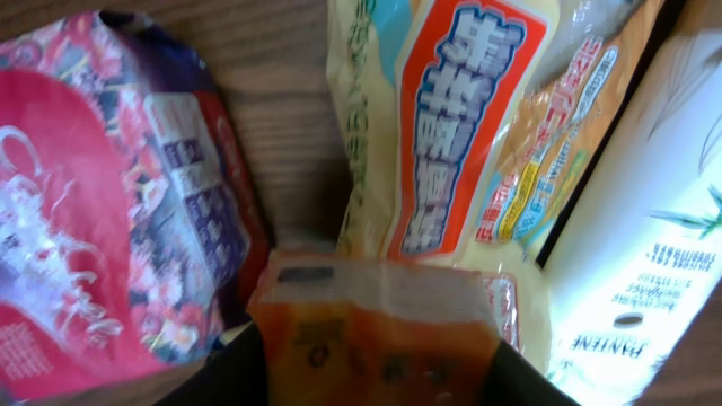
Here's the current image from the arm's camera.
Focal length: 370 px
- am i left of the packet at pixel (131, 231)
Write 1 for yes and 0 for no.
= 0
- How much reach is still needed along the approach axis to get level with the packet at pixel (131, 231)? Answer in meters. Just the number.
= 0.04
